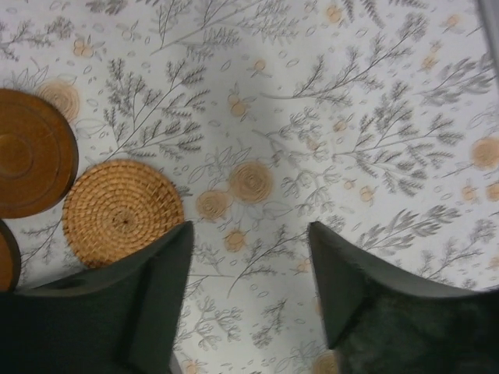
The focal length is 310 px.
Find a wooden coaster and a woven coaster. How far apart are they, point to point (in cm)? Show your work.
Wooden coaster: pixel (39, 149), depth ≈ 25.6 cm
Woven coaster: pixel (122, 204), depth ≈ 26.9 cm
Difference in the image plane ≈ 8.1 cm
Depth difference = 26.9 − 25.6 = 1.3 cm
Straight-line distance = √(difference in the image plane² + depth difference²) = √(8.1² + 1.3²) = 8.2 cm
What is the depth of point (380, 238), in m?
0.287
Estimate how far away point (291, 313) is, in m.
0.290
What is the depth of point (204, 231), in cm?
27.9
